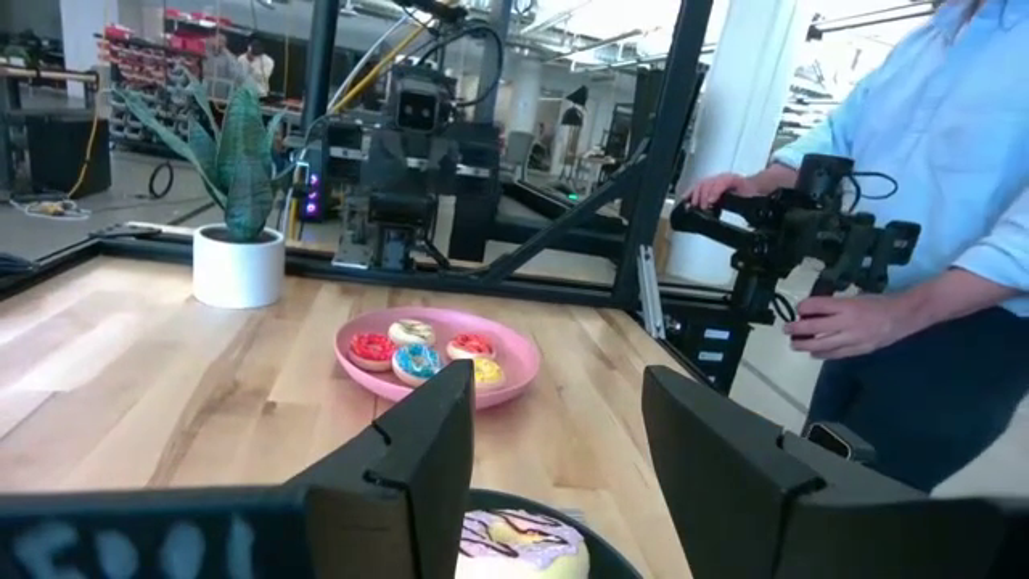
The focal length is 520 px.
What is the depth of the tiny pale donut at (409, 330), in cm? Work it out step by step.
Actual size ≈ 4.1 cm
Opposite edges: (388, 332), (433, 332)
Size in the image = 433 - 388 = 45 px
Distance from the camera = focal length * actual size / size in the image = 520 * 4.1 / 45 = 47.4 cm
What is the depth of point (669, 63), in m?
0.65
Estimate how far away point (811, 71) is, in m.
3.11
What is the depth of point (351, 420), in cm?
37.2
